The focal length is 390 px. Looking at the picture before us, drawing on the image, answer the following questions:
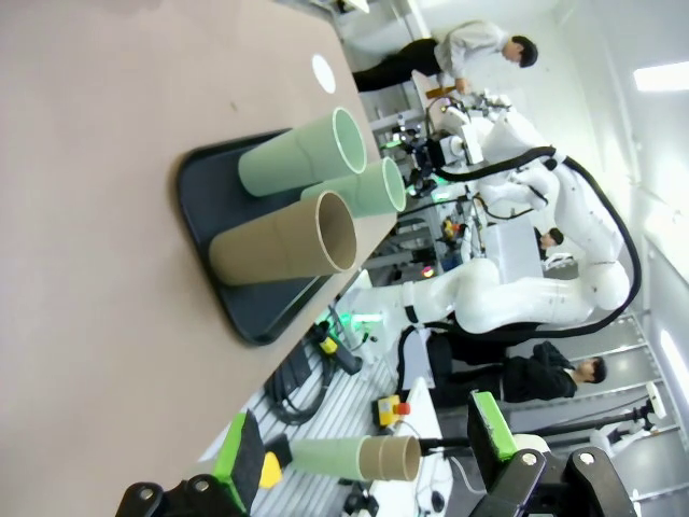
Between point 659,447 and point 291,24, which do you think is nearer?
point 291,24

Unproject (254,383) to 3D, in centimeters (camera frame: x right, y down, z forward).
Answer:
(-12.0, 12.7, 46.0)

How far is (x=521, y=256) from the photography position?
2080 mm

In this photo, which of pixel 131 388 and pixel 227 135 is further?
pixel 227 135

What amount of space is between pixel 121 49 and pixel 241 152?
0.220 metres

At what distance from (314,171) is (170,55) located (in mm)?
235

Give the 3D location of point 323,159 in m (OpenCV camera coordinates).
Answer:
(-0.032, -0.140, 0.432)

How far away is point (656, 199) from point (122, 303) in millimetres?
3974

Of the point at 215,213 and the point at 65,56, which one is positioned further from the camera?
the point at 215,213

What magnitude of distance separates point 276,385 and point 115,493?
440 millimetres

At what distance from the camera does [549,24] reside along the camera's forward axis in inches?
129.52

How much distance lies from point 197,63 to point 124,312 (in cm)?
33.0

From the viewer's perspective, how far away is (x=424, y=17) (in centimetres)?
347.9

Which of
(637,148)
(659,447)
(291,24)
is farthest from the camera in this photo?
(637,148)

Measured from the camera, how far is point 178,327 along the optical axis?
14.71 inches

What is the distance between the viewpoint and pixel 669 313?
2.846 m

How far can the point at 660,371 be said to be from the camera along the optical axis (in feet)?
9.615

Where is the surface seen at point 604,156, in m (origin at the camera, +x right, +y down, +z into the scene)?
(2.881, -1.416, 3.625)

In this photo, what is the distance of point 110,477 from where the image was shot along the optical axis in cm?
26.9

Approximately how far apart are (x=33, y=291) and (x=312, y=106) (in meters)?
0.603

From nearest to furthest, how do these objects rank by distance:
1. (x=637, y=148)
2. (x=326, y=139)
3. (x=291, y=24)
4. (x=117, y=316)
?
(x=117, y=316)
(x=326, y=139)
(x=291, y=24)
(x=637, y=148)

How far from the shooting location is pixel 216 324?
0.423 meters

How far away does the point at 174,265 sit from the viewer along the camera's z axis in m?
0.380
